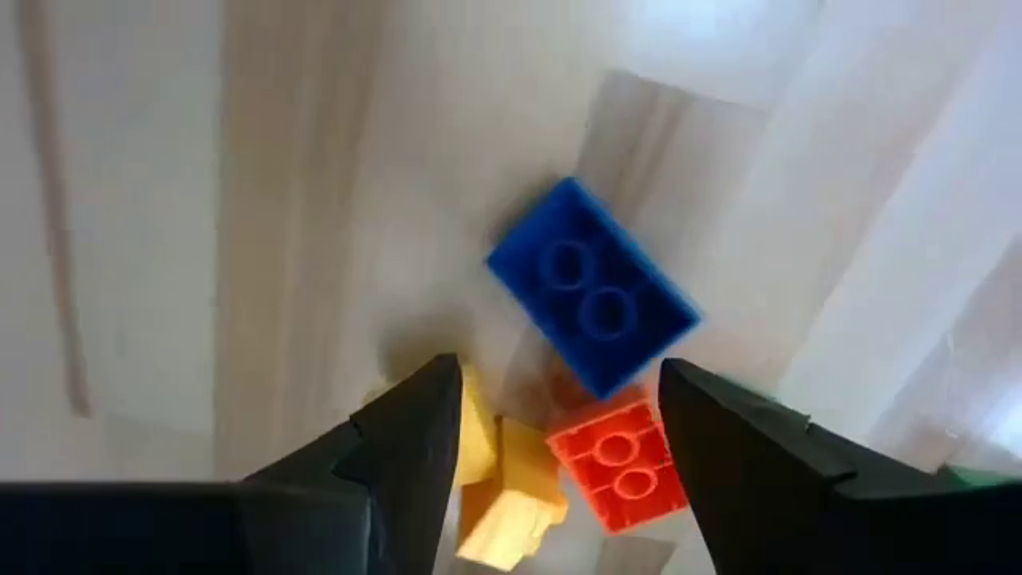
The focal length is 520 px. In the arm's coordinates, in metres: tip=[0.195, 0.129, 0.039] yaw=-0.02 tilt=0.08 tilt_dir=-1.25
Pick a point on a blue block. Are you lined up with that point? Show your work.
Blue block: at (594, 307)
Where the gripper would land: (557, 325)
Offset right in the picture ≈ 0.009 m
Offset up in the picture ≈ 0.005 m
Picture right, in the arm's axes = (cos(yaw), sin(yaw)) = (cos(-0.02), sin(-0.02)) = (1.000, -0.020)
Picture up, in the arm's axes = (-sin(yaw), cos(yaw)) = (0.020, 1.000)
Move = offset right × picture right + offset up × picture up = 0.009 × (1.000, -0.020) + 0.005 × (0.020, 1.000) = (0.009, 0.005) m
Goal = tip + move = (0.195, 0.129) + (0.009, 0.005) = (0.204, 0.134) m
Distance to move = √(0.009² + 0.005²) = 0.010 m
Lined up (within 0.02 m)? 0.010 < 0.02, so yes
